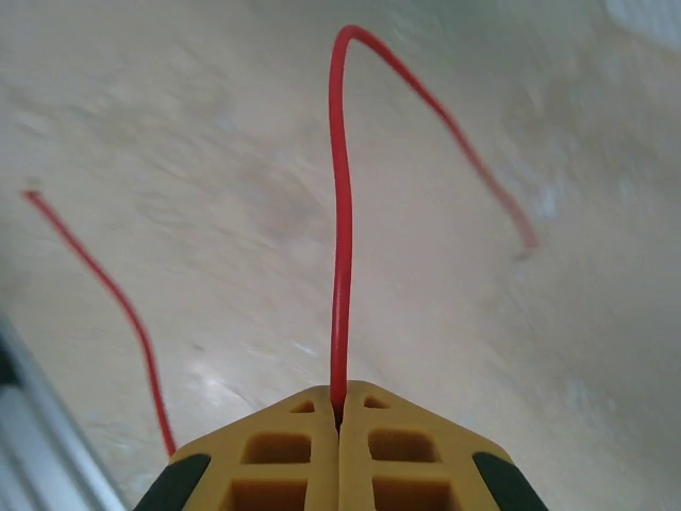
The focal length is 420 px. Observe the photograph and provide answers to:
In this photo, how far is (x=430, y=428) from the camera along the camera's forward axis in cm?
7.1

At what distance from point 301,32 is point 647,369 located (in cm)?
30.7

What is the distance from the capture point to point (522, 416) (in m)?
0.222

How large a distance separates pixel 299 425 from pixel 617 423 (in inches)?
8.34

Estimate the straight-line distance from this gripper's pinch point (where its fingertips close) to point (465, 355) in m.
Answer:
0.159

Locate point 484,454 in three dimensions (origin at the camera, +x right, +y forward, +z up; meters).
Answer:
(0.022, 0.064, -0.031)

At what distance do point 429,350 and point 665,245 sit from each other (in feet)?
0.463

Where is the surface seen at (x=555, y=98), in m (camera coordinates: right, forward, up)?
(0.136, 0.259, 0.096)

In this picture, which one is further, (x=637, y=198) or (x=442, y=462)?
(x=637, y=198)

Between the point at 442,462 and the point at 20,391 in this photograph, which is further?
the point at 20,391

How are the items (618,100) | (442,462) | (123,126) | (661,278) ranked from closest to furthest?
(442,462)
(661,278)
(618,100)
(123,126)

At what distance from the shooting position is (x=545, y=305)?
0.763 feet

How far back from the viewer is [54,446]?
27.1 centimetres

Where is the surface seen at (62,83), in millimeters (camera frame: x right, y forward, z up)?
(-230, 347, 141)

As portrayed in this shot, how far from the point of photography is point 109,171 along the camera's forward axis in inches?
12.41

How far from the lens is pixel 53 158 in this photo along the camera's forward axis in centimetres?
33.0

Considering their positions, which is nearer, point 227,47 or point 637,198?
point 637,198

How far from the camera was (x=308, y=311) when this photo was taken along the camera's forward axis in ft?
0.849

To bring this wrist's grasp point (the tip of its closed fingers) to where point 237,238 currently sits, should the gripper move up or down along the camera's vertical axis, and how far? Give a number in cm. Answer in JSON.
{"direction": "up", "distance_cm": 4.3}

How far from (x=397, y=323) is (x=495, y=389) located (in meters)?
0.064

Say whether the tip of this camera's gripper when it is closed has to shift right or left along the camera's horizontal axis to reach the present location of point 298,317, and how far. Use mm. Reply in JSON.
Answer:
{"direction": "left", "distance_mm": 25}

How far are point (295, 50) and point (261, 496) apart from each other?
1.013ft

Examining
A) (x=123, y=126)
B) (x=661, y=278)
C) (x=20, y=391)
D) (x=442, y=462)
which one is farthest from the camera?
(x=123, y=126)

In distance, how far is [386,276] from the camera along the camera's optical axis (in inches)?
10.01

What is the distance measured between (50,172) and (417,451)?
363mm

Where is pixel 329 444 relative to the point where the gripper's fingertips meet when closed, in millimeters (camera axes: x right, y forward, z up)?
(-2, -27, 3)

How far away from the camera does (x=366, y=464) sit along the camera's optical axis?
0.061 metres
